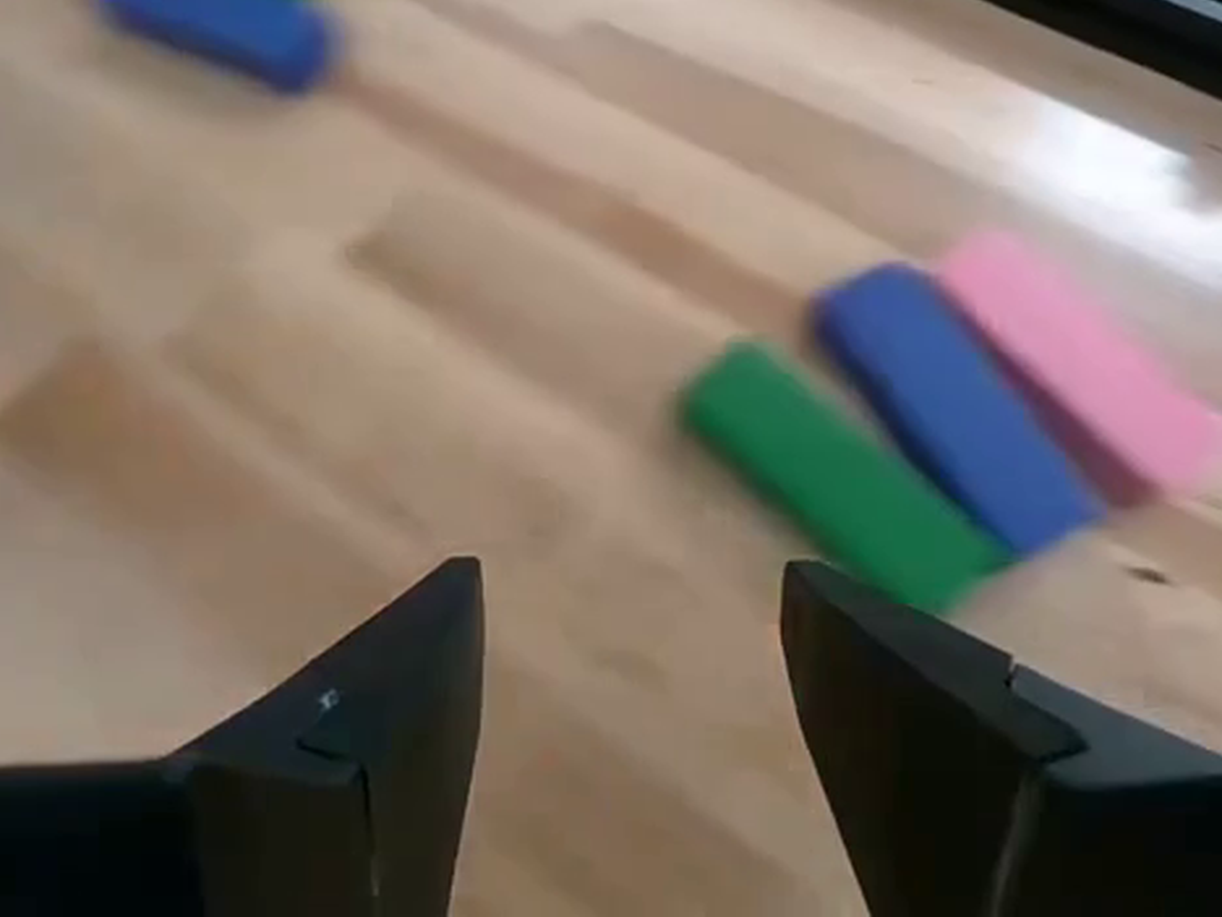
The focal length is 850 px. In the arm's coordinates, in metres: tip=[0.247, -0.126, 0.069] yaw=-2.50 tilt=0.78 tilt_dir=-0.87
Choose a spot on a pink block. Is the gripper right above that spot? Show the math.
Pink block: at (1147, 442)
Spot straight below the gripper: (651, 685)
Gap right in the image ≈ 0.113 m
Gap up in the image ≈ 0.051 m
Image right, in the arm's axes = (cos(yaw), sin(yaw)) = (cos(-2.50), sin(-2.50)) = (-0.801, -0.598)
Image up, in the arm's axes = (-sin(yaw), cos(yaw)) = (0.598, -0.801)
Move = gap right × image right + gap up × image up = 0.113 × (-0.801, -0.598) + 0.051 × (0.598, -0.801) = (-0.060, -0.108) m
Target = tip + move = (0.247, -0.126) + (-0.060, -0.108) = (0.187, -0.234) m
Length of the move = √((-0.060)² + (-0.108)²) = 0.124 m
Lined up (within 0.02 m)? 0.124 ≥ 0.02, so no
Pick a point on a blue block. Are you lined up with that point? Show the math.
Blue block: at (956, 416)
Spot straight below the gripper: (651, 685)
Gap right in the image ≈ 0.070 m
Gap up in the image ≈ 0.057 m
Image right, in the arm's axes = (cos(yaw), sin(yaw)) = (cos(-2.50), sin(-2.50)) = (-0.801, -0.598)
Image up, in the arm's axes = (-sin(yaw), cos(yaw)) = (0.598, -0.801)
Move = gap right × image right + gap up × image up = 0.070 × (-0.801, -0.598) + 0.057 × (0.598, -0.801) = (-0.022, -0.088) m
Target = tip + move = (0.247, -0.126) + (-0.022, -0.088) = (0.225, -0.214) m
Length of the move = √((-0.022)² + (-0.088)²) = 0.091 m
Lined up (within 0.02 m)? 0.091 ≥ 0.02, so no
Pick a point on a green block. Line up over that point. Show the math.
Green block: at (881, 523)
Spot straight below the gripper: (651, 685)
Gap right in the image ≈ 0.050 m
Gap up in the image ≈ 0.031 m
Image right, in the arm's axes = (cos(yaw), sin(yaw)) = (cos(-2.50), sin(-2.50)) = (-0.801, -0.598)
Image up, in the arm's axes = (-sin(yaw), cos(yaw)) = (0.598, -0.801)
Move = gap right × image right + gap up × image up = 0.050 × (-0.801, -0.598) + 0.031 × (0.598, -0.801) = (-0.022, -0.055) m
Target = tip + move = (0.247, -0.126) + (-0.022, -0.055) = (0.225, -0.181) m
Length of the move = √((-0.022)² + (-0.055)²) = 0.059 m
Lined up before the move (within 0.02 m)? 0.059 ≥ 0.02, so no
